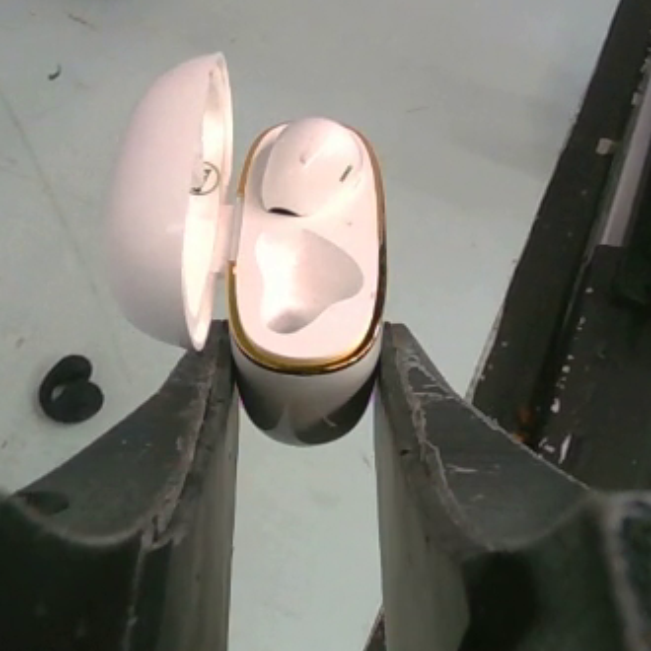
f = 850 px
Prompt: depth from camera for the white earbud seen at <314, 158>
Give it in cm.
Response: 13.2 centimeters.

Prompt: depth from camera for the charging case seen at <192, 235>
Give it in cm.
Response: 11.2 centimeters.

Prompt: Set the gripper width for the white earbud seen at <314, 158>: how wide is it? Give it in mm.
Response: 15 millimeters.

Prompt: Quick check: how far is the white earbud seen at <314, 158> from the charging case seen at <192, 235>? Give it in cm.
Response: 2.8 centimeters.

